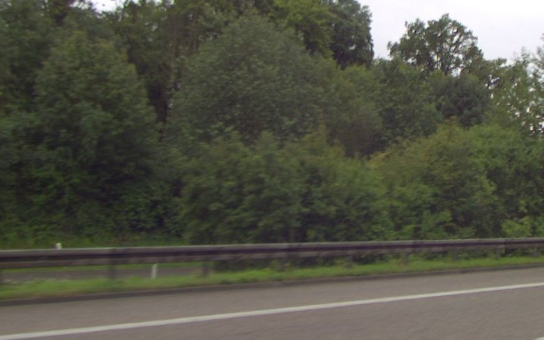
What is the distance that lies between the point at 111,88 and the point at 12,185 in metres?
6.92

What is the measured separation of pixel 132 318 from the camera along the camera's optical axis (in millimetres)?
9622

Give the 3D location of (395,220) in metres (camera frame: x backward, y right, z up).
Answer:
(-22.15, 4.06, -1.57)

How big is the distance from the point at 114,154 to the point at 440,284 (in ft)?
70.2

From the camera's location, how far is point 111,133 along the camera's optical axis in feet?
104

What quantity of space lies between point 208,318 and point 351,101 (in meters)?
31.2

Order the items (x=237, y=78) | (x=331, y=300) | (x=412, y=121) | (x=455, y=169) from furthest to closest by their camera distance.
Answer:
(x=412, y=121), (x=237, y=78), (x=455, y=169), (x=331, y=300)

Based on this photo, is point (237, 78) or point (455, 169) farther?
point (237, 78)

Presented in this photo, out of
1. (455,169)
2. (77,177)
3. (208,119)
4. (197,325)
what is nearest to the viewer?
(197,325)

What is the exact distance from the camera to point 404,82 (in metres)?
49.7

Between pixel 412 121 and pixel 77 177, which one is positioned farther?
pixel 412 121

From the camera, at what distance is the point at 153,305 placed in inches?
434

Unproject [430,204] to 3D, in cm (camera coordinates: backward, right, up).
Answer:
(-2324, 548, -112)

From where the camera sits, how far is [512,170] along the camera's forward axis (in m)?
25.3

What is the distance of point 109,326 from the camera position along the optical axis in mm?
9018

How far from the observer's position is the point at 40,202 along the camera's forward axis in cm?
3103

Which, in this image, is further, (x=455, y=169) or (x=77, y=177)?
(x=77, y=177)

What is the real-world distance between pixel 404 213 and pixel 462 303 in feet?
35.9

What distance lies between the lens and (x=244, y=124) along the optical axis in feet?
129

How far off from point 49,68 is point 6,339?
26961 millimetres

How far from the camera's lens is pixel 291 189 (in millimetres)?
18622

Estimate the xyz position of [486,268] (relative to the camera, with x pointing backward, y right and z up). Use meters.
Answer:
(-18.31, 5.90, -2.60)

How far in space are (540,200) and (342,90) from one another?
16234 mm
